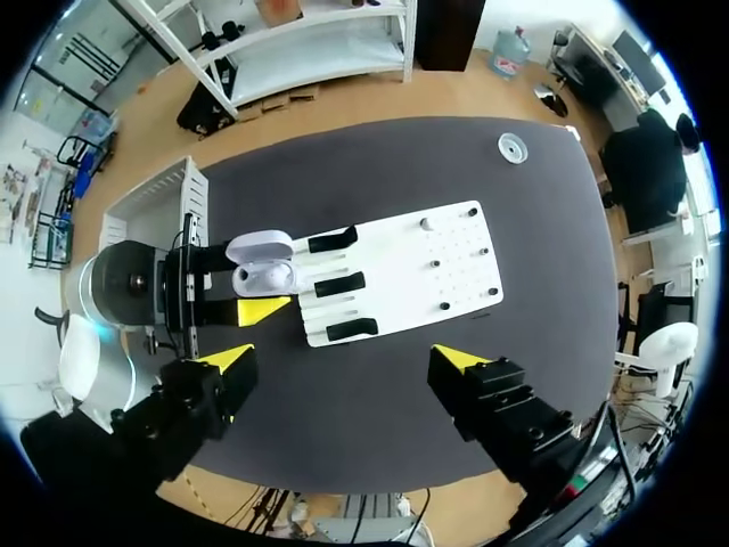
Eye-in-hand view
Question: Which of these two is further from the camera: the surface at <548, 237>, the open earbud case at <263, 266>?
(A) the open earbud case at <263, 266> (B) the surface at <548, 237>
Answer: (B) the surface at <548, 237>

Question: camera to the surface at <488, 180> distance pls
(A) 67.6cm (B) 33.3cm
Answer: (B) 33.3cm

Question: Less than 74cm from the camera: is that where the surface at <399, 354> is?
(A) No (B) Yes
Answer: (B) Yes

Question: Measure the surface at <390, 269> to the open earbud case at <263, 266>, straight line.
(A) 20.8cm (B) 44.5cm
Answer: (A) 20.8cm

